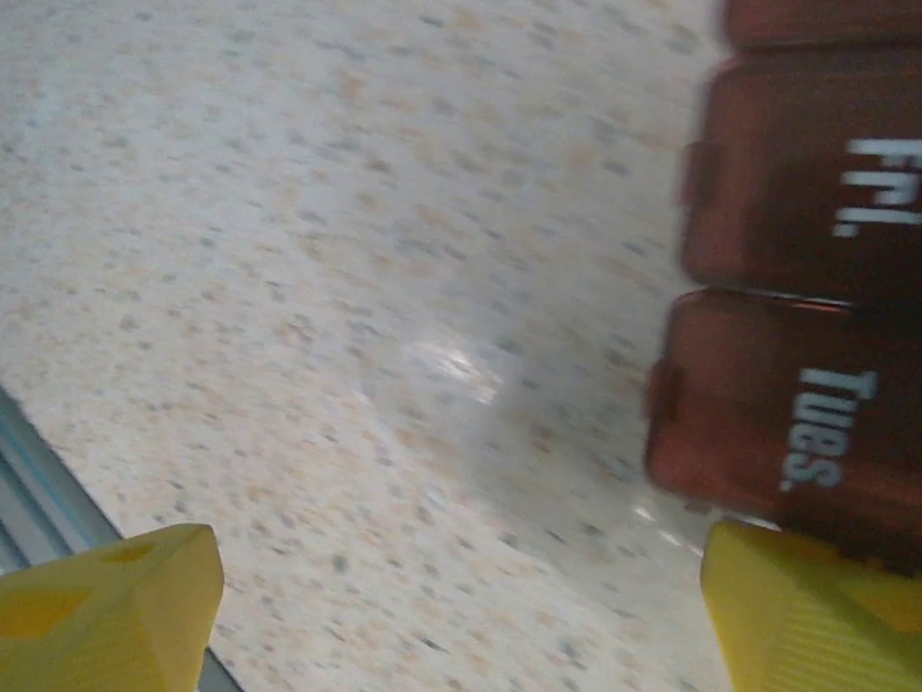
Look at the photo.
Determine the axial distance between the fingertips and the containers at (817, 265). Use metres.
Around 0.007 metres
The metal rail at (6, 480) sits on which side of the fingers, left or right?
Left
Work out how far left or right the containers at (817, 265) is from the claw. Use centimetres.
4.7 centimetres to the right
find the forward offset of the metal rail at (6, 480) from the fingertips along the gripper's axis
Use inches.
Around 4.5 inches
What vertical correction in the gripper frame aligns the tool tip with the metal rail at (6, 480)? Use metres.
0.085 metres down
